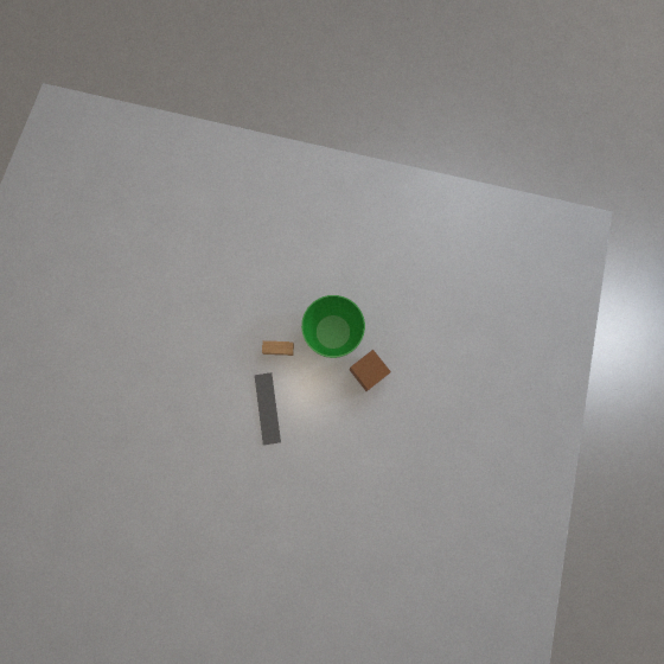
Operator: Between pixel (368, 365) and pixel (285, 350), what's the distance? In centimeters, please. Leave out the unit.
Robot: 14.5
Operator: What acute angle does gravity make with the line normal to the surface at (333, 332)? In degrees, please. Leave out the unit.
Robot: 0
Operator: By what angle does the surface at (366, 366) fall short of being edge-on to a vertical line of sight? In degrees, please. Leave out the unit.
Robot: 90
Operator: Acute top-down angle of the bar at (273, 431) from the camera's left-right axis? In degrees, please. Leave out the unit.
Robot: 81
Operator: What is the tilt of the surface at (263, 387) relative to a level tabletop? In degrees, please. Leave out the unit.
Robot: 0
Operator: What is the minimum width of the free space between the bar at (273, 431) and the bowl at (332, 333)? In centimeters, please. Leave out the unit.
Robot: 8.3
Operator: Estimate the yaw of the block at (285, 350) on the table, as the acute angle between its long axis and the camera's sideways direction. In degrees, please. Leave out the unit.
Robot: 3
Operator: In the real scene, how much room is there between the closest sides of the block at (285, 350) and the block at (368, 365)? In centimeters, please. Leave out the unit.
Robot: 10.0
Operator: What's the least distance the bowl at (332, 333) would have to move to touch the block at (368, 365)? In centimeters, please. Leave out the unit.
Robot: 1.8
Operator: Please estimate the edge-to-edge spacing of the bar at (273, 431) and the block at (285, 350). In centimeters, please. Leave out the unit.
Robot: 3.1
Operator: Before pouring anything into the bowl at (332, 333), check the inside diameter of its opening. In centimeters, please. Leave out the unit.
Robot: 10.0
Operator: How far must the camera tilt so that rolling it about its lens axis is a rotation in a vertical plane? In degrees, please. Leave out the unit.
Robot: 79
